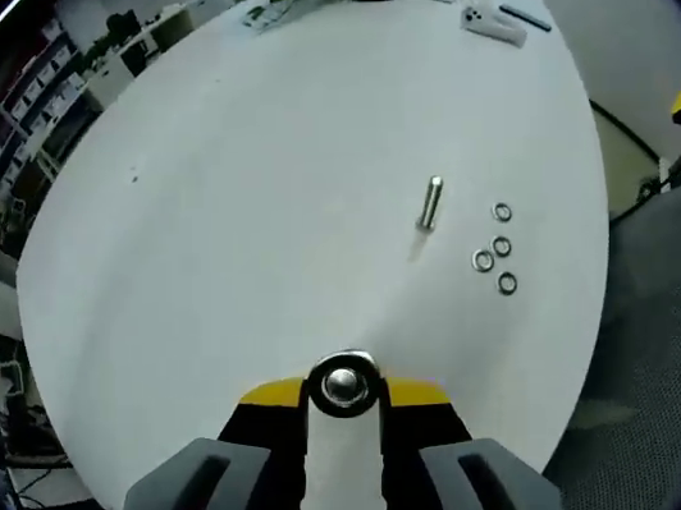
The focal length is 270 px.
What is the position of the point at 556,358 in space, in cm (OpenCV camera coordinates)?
(17.6, 8.3, 15.7)

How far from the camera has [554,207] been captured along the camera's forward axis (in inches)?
7.97

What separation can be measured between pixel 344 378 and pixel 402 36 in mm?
516

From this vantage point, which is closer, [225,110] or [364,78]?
[364,78]

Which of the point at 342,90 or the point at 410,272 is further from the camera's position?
the point at 342,90

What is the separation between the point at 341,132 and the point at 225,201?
14.2 cm

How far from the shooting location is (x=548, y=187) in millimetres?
211

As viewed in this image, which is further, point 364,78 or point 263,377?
point 364,78

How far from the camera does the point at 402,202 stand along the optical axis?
0.227 m

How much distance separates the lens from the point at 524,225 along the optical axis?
0.662 ft

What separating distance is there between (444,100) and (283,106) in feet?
0.660

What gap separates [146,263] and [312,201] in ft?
0.669

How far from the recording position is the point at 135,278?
0.811 feet

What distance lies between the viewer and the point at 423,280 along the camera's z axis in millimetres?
200

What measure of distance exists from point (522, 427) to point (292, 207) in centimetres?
27.5

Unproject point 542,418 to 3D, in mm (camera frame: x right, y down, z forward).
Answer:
(161, 130, 141)

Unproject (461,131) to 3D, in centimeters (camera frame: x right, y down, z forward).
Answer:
(13.0, -13.4, 25.0)

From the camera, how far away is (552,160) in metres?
0.222

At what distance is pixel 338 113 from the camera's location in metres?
0.284

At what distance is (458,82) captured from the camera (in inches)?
11.21

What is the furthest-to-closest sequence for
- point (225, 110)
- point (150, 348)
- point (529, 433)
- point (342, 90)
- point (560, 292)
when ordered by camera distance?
point (225, 110) → point (342, 90) → point (150, 348) → point (560, 292) → point (529, 433)

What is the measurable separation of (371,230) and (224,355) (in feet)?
0.533

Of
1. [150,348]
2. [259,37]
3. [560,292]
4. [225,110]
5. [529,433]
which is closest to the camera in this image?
[529,433]
